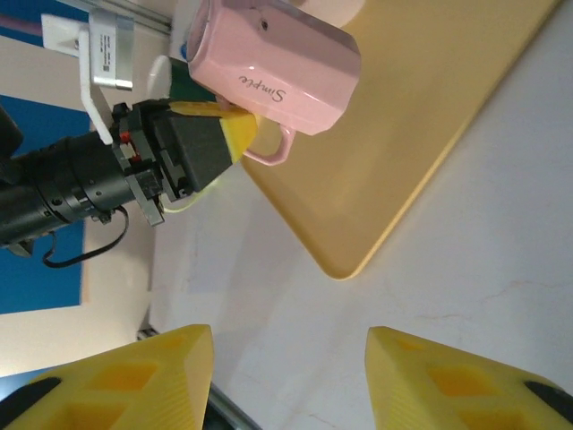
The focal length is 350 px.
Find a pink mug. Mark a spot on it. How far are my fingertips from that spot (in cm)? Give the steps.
Where the fingertips would meet: at (289, 340), depth ≈ 9.4 cm
Pink mug: at (265, 55), depth ≈ 22.6 cm
Ahead = object depth - fingertip depth = 22.6 - 9.4 = 13.2 cm
Right of the fingertips ≈ -1.4 cm
Down from the fingertips ≈ -13.6 cm
Distance = √(ahead² + right² + down²) = √(13.2² + (-1.4)² + (-13.6)²) = 19.0 cm
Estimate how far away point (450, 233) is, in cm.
28.9
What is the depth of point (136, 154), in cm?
23.3
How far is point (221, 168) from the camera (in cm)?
25.9
